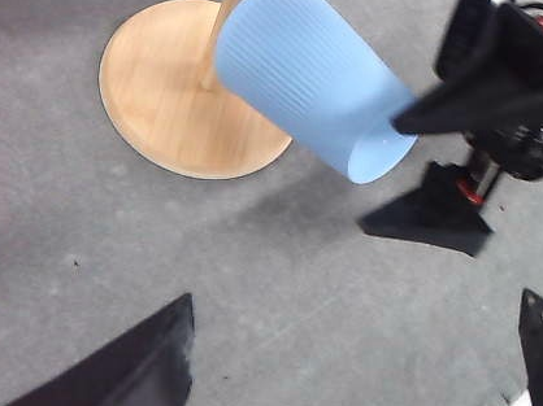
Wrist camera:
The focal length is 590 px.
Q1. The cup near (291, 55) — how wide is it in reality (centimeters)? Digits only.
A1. 6.5

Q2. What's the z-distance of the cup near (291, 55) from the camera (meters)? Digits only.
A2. 0.299

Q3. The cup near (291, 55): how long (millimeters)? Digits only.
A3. 120

